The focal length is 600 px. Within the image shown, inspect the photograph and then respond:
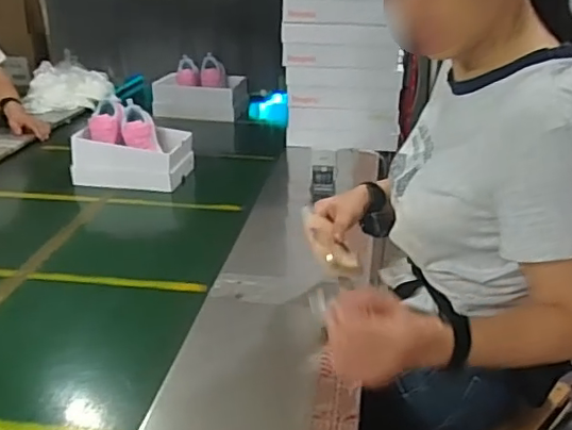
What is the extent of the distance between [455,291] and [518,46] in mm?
340

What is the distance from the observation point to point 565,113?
64.6cm

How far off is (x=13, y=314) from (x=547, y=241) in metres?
0.823

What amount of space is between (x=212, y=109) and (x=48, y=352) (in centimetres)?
116.4

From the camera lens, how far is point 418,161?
82.9 cm

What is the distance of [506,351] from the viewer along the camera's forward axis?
70.4 cm

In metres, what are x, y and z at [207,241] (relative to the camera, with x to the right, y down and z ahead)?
(-0.196, 0.065, 1.512)

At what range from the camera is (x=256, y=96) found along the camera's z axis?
2173 millimetres

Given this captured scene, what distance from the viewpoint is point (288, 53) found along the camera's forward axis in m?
1.609

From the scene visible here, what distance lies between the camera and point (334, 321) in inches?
23.43

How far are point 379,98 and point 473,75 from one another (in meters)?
0.843

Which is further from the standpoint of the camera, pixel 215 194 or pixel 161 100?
pixel 161 100

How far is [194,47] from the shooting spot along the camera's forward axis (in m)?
2.143

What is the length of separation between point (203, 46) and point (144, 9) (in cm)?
24.5

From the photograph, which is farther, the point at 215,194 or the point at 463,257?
the point at 215,194

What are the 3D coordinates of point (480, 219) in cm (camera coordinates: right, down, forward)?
(24.5, 0.6, 75.9)

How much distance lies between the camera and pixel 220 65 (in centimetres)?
210.9

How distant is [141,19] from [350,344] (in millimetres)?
1836

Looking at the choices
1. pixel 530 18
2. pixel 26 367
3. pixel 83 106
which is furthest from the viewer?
pixel 83 106

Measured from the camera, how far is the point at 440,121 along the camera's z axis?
823mm

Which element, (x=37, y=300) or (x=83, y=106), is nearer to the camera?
(x=37, y=300)

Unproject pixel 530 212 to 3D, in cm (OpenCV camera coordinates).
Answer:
(27.8, -0.3, 68.5)

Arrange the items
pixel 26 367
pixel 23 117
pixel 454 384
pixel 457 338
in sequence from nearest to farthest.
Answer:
pixel 457 338
pixel 454 384
pixel 26 367
pixel 23 117
